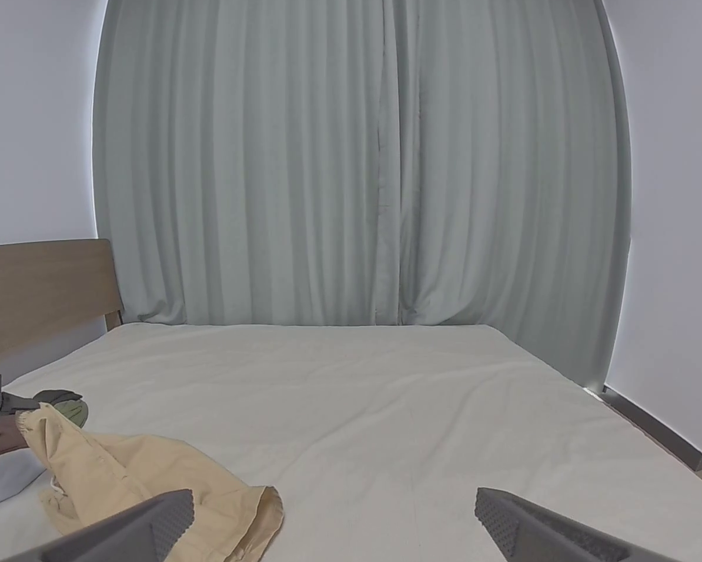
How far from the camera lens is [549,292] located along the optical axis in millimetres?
1411

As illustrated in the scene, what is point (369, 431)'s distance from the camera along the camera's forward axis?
1.880ft

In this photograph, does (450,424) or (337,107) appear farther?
(337,107)

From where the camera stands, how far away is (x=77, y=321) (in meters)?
1.08

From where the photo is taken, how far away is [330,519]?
1.136 feet

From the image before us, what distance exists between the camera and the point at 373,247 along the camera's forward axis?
1443 millimetres

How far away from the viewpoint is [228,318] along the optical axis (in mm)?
1461

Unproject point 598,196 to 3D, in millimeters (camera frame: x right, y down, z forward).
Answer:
(1267, -482, 1334)

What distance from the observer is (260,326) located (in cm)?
141.6

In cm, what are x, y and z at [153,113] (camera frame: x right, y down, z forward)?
(-96.4, -88.5, 130.2)

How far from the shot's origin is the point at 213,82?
51.27 inches

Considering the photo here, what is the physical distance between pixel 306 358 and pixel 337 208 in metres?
0.74

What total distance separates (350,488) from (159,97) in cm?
183.2

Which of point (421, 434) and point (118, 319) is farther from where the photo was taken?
point (118, 319)

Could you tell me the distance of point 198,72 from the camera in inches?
51.05

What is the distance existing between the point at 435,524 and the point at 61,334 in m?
1.56

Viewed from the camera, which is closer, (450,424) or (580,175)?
(450,424)

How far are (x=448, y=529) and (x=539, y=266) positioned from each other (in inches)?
56.18

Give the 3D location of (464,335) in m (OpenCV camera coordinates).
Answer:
(0.509, 0.228, 1.304)

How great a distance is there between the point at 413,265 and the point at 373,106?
2.512 feet

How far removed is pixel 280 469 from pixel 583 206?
5.703ft
